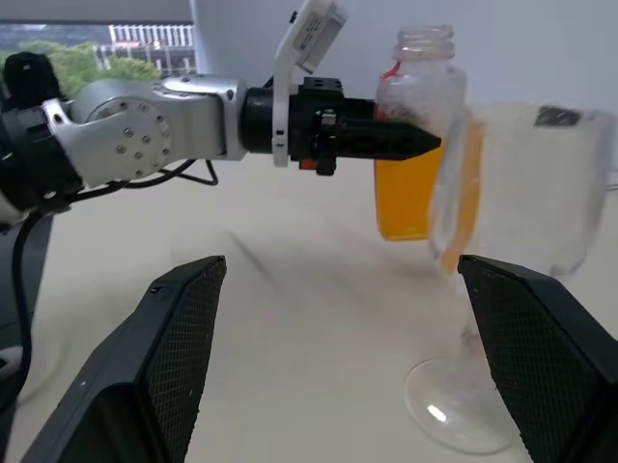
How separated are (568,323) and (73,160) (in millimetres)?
260

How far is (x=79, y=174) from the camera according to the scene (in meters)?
0.24

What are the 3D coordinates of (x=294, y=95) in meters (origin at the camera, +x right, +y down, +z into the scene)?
(-0.007, -0.095, 0.262)

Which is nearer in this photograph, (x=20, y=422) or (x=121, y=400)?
(x=121, y=400)

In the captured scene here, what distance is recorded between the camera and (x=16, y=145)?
219 millimetres

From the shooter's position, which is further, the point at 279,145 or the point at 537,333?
the point at 279,145

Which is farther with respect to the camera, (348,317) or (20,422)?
(348,317)

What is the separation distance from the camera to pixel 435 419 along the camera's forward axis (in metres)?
0.22

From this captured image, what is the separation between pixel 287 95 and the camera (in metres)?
0.26

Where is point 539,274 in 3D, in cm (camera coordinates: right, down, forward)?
(4.8, 0.8, 7.8)

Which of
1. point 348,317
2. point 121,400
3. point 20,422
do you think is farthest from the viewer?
point 348,317

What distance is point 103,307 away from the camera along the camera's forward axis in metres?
0.31

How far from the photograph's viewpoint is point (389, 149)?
26.6 centimetres

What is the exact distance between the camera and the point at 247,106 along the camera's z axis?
0.27m

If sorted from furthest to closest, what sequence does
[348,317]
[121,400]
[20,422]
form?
[348,317], [20,422], [121,400]

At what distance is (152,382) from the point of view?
6.0 centimetres

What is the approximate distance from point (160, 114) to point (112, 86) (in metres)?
0.03

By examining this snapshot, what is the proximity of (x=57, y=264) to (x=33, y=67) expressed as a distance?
212 mm

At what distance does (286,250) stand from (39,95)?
240 millimetres

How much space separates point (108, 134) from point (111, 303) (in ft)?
0.49

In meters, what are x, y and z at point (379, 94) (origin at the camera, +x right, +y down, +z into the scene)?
(0.052, -0.099, 0.268)

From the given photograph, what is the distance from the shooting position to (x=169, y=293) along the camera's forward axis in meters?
0.07
